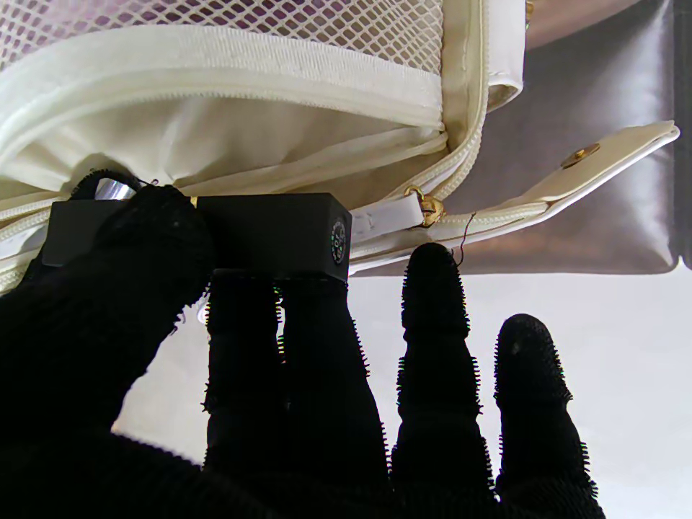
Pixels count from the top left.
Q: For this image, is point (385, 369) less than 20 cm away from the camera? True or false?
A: false
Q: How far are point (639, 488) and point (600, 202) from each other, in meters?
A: ~0.234 m
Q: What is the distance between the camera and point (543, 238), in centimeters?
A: ~32.9 cm
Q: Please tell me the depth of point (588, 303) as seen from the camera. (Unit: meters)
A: ~0.315 m
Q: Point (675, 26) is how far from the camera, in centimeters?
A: ~27.1 cm
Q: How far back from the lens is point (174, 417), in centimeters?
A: ~66.1 cm
